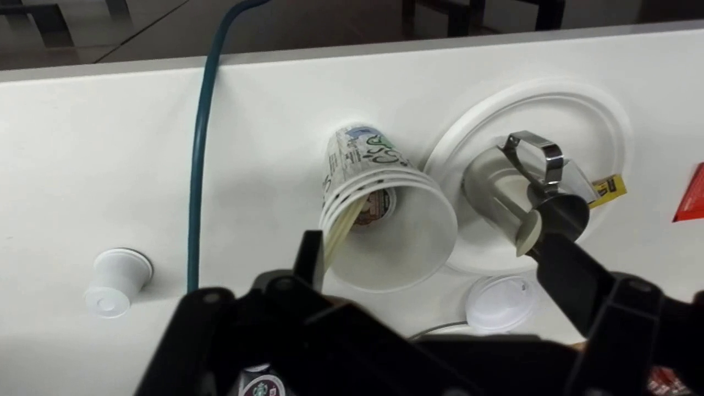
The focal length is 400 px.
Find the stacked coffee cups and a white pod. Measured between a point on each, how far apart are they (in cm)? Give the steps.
Stacked coffee cups: at (358, 157), depth ≈ 28.0 cm
White pod: at (117, 280), depth ≈ 35.0 cm
Offset in the image plane ≈ 23.0 cm
Depth offset = 35.0 − 28.0 = 7.0 cm
Total distance = √(offset in the image plane² + depth offset²) = √(23.0² + 7.0²) = 24.0 cm
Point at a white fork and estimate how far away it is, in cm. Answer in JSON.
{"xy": [343, 229], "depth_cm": 24.9}
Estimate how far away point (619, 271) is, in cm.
52.7
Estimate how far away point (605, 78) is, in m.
0.37
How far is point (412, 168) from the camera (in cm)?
26.6
